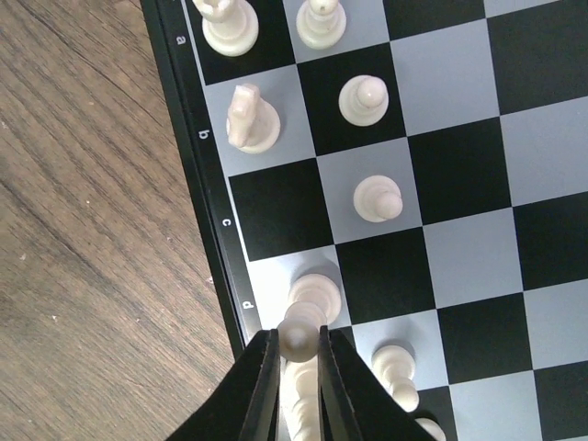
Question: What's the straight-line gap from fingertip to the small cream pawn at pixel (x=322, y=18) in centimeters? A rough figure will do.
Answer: 9 cm

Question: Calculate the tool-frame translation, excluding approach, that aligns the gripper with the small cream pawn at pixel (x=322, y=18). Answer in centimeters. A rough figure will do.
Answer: right 1 cm, up 8 cm

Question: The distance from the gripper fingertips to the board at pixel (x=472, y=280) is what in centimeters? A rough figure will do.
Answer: 7 cm

